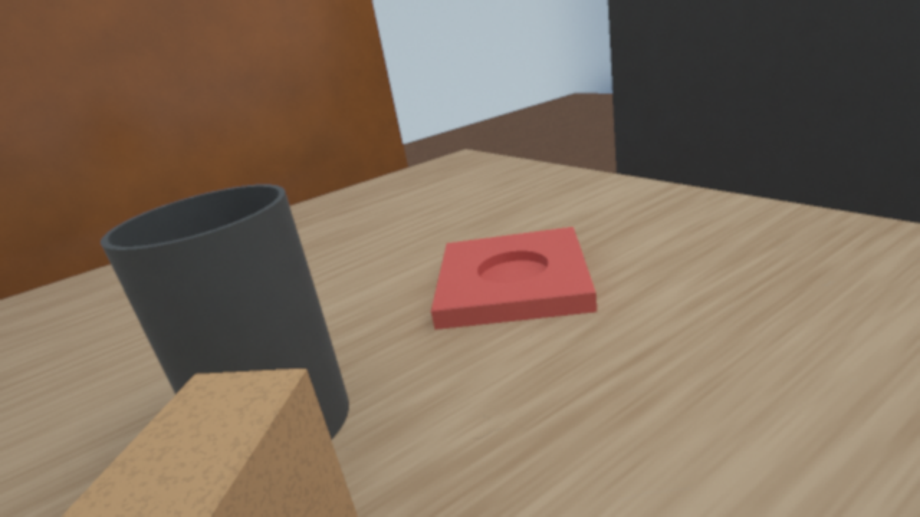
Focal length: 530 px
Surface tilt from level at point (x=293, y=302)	90°
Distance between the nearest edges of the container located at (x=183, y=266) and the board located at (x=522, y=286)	1.8 inches
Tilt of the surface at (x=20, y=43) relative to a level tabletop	90°
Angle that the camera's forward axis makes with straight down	66°
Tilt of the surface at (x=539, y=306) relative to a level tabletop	89°
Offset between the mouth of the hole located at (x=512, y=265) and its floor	0.2 inches
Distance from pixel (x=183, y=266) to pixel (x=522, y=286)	5.2 inches
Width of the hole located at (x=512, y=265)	1.3 inches
